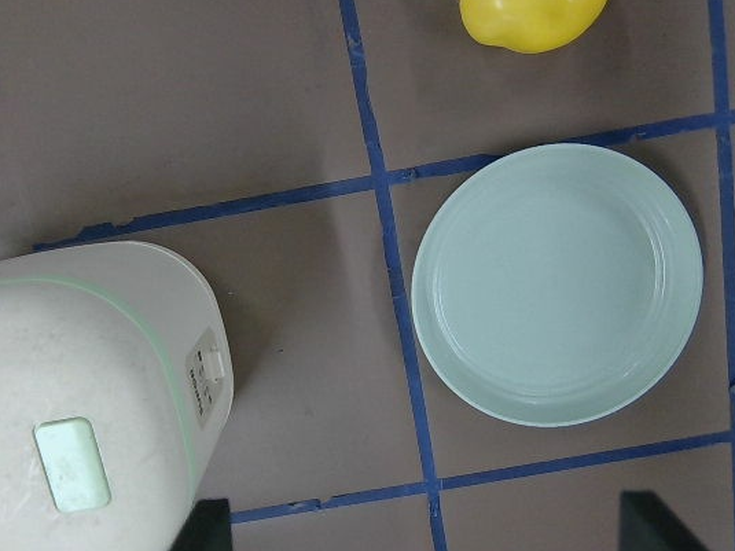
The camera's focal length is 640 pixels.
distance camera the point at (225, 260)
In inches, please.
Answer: 18.1
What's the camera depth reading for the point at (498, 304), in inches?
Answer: 18.0
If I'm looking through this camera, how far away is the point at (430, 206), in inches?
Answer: 17.7
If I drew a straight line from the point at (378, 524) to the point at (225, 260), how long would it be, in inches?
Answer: 9.4
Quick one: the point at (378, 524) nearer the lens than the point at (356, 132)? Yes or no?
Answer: No.
